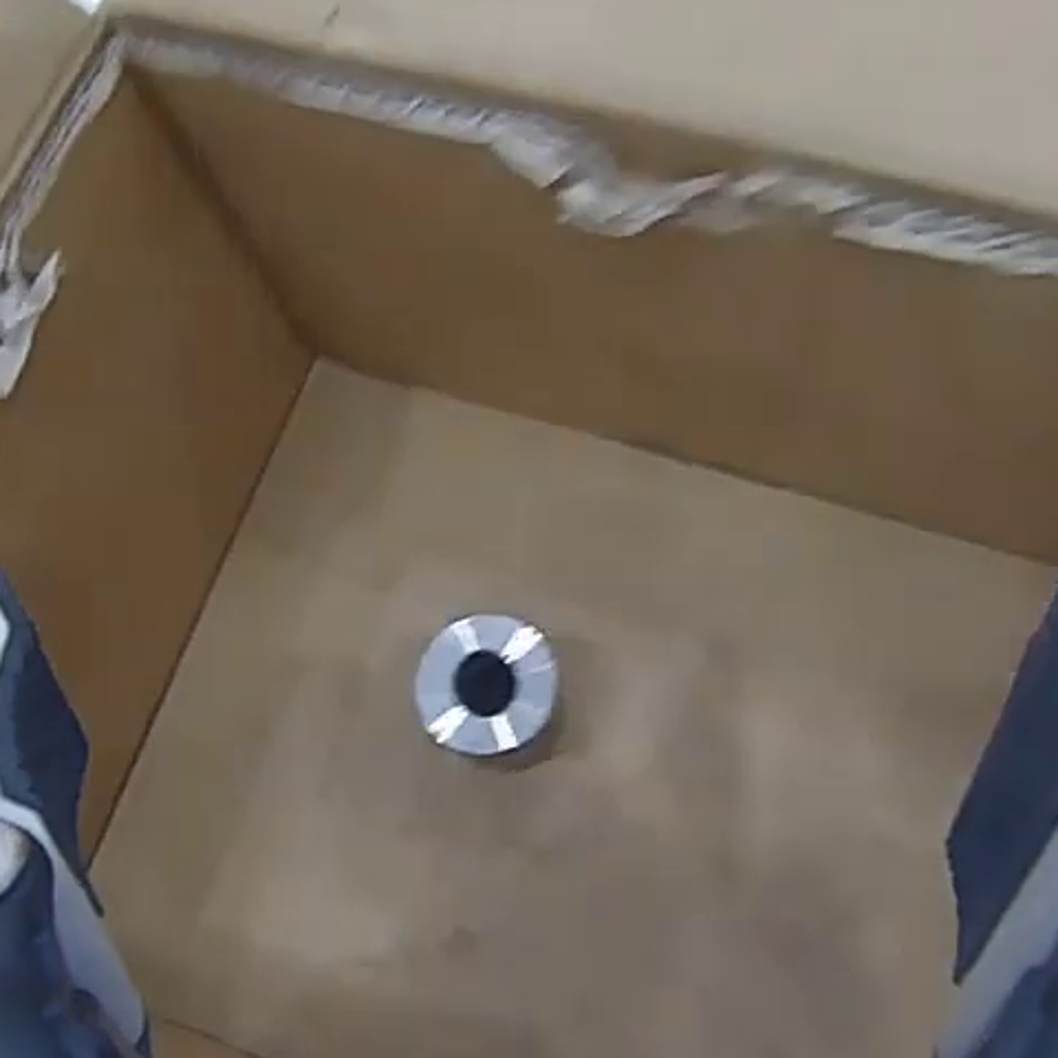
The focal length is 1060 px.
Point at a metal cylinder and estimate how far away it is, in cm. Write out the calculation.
Location: (490, 682)
Edges: (415, 679), (555, 693)
Size in pixels = sqrt((555 - 415)^2 + (693 - 679)^2) = 141 px
Real size ≈ 3.9 cm
Distance = focal length * real size / size in pixels = 1060 * 3.9 / 141 = 29.3 cm
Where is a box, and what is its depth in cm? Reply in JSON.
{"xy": [684, 117], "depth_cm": 22.3}
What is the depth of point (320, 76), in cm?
24.0
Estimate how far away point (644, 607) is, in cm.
34.5
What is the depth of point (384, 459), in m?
0.372
